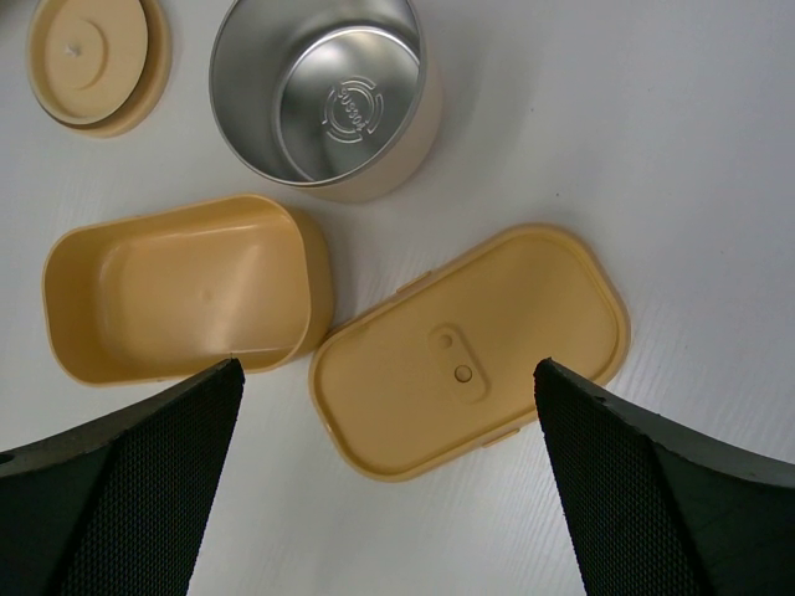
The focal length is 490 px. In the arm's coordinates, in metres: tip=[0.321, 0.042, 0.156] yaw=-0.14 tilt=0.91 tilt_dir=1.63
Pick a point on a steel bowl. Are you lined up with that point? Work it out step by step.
Steel bowl: at (327, 87)
Spot straight below the gripper: (446, 339)
Offset right in the picture ≈ -0.073 m
Offset up in the picture ≈ 0.152 m
Picture right, in the arm's axes = (cos(yaw), sin(yaw)) = (cos(-0.14), sin(-0.14)) = (0.990, -0.140)
Picture up, in the arm's axes = (-sin(yaw), cos(yaw)) = (0.140, 0.990)
Move = offset right · picture right + offset up · picture up = -0.073 · (0.990, -0.140) + 0.152 · (0.140, 0.990) = (-0.051, 0.161) m
New position = tip + move = (0.321, 0.042) + (-0.051, 0.161) = (0.270, 0.203) m
Distance to move = √((-0.051)² + 0.161²) = 0.169 m
Lined up (within 0.02 m)? 0.169 ≥ 0.02, so no
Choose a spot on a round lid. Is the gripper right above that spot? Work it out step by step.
Round lid: at (87, 44)
Spot straight below the gripper: (446, 339)
Offset right in the picture ≈ -0.252 m
Offset up in the picture ≈ 0.201 m
Picture right, in the arm's axes = (cos(yaw), sin(yaw)) = (cos(-0.14), sin(-0.14)) = (0.990, -0.140)
Picture up, in the arm's axes = (-sin(yaw), cos(yaw)) = (0.140, 0.990)
Move = offset right · picture right + offset up · picture up = -0.252 · (0.990, -0.140) + 0.201 · (0.140, 0.990) = (-0.221, 0.234) m
New position = tip + move = (0.321, 0.042) + (-0.221, 0.234) = (0.100, 0.276) m
Distance to move = √((-0.221)² + 0.234²) = 0.322 m
Lined up (within 0.02 m)? 0.322 ≥ 0.02, so no
